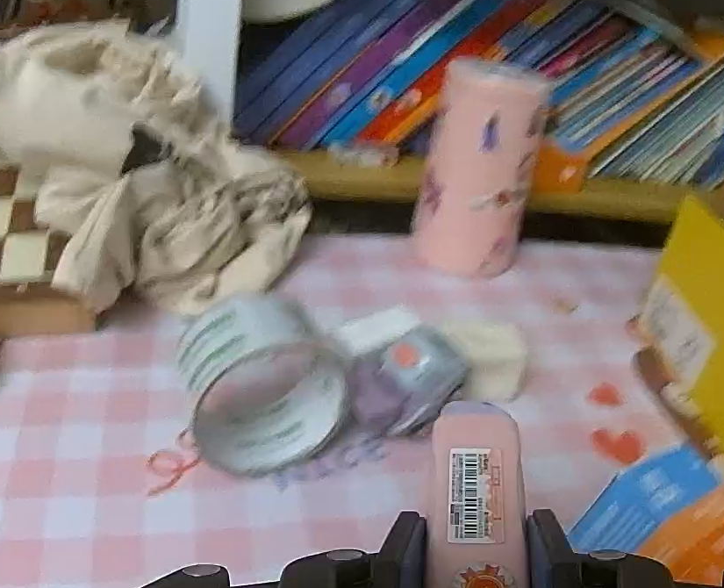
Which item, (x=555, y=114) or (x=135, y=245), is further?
(x=555, y=114)

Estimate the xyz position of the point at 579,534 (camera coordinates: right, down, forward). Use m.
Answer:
(0.073, 0.082, 0.203)

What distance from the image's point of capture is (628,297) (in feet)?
1.76

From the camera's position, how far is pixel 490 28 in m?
0.58

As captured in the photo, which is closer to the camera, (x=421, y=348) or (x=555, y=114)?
(x=421, y=348)

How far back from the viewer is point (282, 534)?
299mm

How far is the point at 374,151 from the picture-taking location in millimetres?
605

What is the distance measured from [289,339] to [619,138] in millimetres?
505

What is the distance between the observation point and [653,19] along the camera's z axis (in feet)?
1.93

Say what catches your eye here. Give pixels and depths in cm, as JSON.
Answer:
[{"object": "small grey toy car", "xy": [406, 371], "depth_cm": 34.0}, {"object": "pink cylinder", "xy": [481, 174], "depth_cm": 48.2}, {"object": "cream block", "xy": [494, 349], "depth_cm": 37.9}, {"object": "pink tube", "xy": [478, 535], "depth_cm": 13.6}]

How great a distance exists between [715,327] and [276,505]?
305 mm

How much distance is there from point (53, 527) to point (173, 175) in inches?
9.48

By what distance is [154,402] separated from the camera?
0.37 metres

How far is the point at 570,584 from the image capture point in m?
0.09

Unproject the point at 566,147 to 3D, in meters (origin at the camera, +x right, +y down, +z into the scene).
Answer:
(0.199, -0.149, 0.623)

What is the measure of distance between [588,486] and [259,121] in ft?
1.41

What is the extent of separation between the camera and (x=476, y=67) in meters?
0.48

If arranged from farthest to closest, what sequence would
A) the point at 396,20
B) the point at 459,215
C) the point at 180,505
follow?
the point at 396,20
the point at 459,215
the point at 180,505
